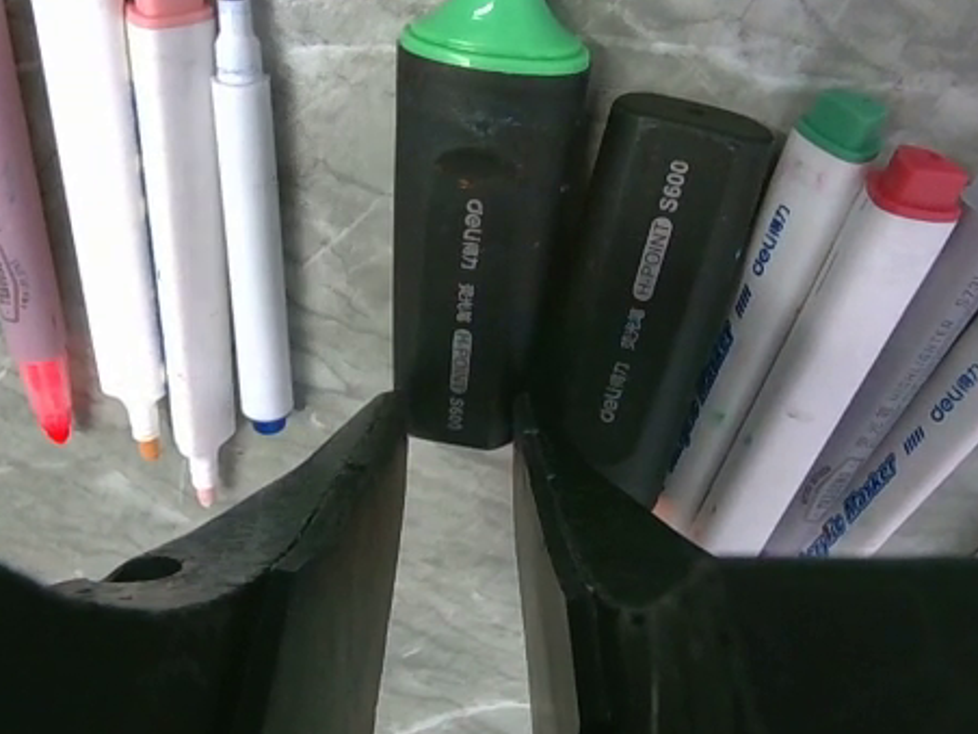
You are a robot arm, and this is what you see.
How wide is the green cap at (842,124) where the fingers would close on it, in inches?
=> 0.4
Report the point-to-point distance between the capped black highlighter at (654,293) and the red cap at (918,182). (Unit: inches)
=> 1.6
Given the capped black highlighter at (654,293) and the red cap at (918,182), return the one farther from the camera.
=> capped black highlighter
